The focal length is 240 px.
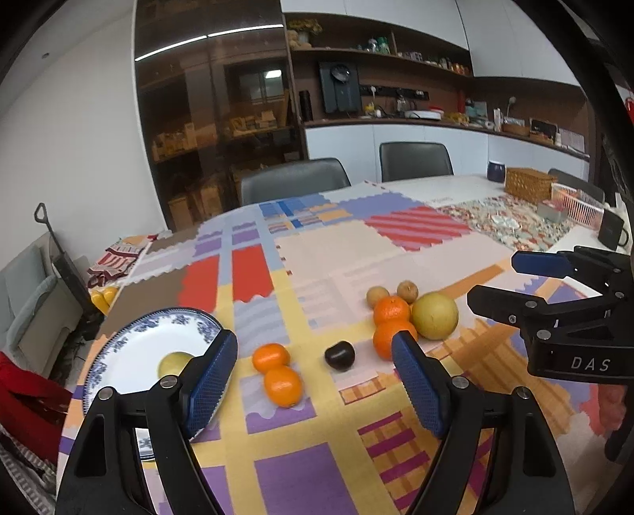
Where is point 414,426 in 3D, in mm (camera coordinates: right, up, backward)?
(80, -125, -153)

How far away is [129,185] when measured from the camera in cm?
120.2

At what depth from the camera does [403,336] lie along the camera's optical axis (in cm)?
10.3

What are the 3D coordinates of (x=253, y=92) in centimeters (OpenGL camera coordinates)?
(-35.9, 105.3, -113.2)

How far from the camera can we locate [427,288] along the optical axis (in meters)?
0.295

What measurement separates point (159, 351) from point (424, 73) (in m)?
2.382

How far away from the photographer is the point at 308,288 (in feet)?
1.079

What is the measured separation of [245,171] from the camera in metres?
1.238

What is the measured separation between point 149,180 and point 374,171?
49.31 inches

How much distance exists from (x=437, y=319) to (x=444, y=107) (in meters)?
2.293

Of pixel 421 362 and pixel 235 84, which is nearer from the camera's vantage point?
pixel 421 362

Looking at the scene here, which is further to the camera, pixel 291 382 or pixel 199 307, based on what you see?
pixel 199 307

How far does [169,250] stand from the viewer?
1.739 feet

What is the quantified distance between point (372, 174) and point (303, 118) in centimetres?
54.2

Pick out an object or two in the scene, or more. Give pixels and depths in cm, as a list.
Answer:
- plate (131,349): 24.5 cm

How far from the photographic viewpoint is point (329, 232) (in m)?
0.479

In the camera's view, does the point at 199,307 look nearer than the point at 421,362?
No

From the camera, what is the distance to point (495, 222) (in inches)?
17.45
